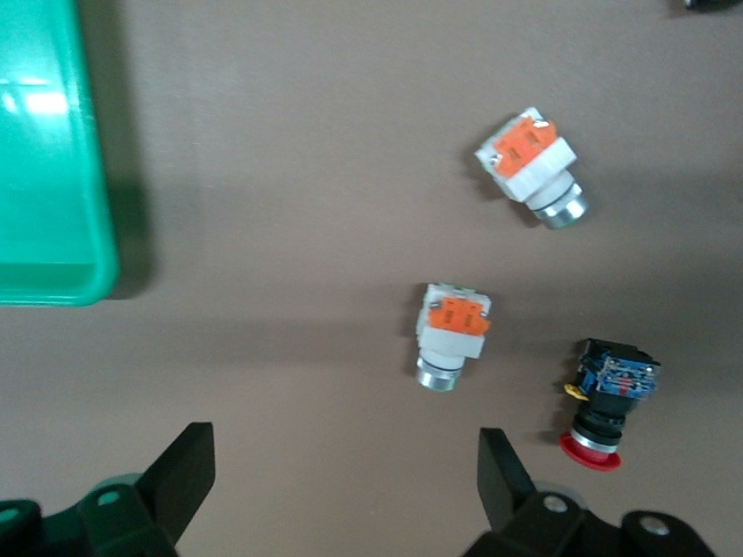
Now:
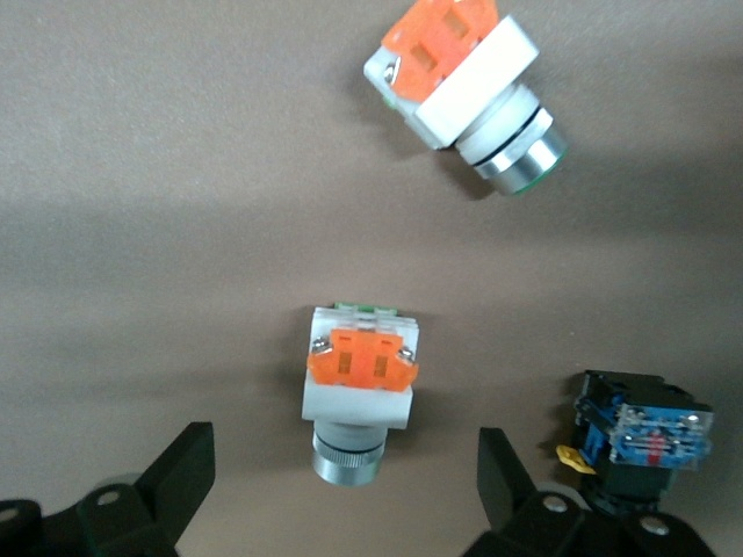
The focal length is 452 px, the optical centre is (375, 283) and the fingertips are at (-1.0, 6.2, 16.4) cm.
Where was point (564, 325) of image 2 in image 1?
[577, 308]
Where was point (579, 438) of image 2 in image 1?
[580, 379]
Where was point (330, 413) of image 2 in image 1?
[436, 345]
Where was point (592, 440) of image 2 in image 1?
[587, 380]
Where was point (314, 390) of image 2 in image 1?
[428, 330]
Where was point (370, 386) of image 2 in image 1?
[461, 332]
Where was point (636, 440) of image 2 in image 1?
[613, 379]
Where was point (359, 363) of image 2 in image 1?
[456, 318]
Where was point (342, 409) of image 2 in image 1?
[443, 343]
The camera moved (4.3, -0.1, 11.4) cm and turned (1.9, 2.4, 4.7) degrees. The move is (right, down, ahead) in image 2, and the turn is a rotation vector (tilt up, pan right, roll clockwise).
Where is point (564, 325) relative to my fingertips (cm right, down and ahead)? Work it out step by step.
In image 1: (577, 308)
Lens distortion: small
Corrected for the turn = (577, 308) rotated by (-1.9, -2.4, -4.7) degrees = (557, 307)
Shift in y = 307 - 325 = -18 px
Pixels from centre = 307 - 283 = 24 px
Depth = (focal length * move down - pixels from centre * move ahead) / shift = (452 * (-0.1) - 24 * 11.4) / (-18) = (-45.2 - 273.6) / (-18) = -318.8 / (-18) = 17.7 cm
Right of the camera = (x - centre x) * depth / focal length = (564 - 375) * 17.7 / 452 = 7.4 cm
Down from the camera = (y - centre y) * depth / focal length = (325 - 283) * 17.7 / 452 = 1.6 cm
From the fingertips = (right, down, depth) - fingertips = (7.4, 1.6, 17.7) - (-1.0, 6.2, 16.4) = (8.4, -4.6, 1.3) cm
If I closed now, would that point be between the fingertips? no
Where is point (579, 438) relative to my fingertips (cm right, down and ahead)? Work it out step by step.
In image 1: (580, 379)
Lens distortion: small
Corrected for the turn = (580, 379) rotated by (-1.9, -2.4, -4.7) degrees = (567, 377)
Shift in y = 377 - 438 = -61 px
Pixels from centre = 377 - 283 = 94 px
Depth = (focal length * move down - pixels from centre * move ahead) / shift = (452 * (-0.1) - 94 * 11.4) / (-61) = (-45.2 - 1071.6) / (-61) = -1116.8 / (-61) = 18.3 cm
Right of the camera = (x - centre x) * depth / focal length = (579 - 375) * 18.3 / 452 = 8.3 cm
Down from the camera = (y - centre y) * depth / focal length = (438 - 283) * 18.3 / 452 = 6.3 cm
From the fingertips = (right, down, depth) - fingertips = (8.3, 6.3, 18.3) - (-1.0, 6.2, 16.4) = (9.3, 0.1, 1.9) cm
If I closed now, would that point be between the fingertips? no
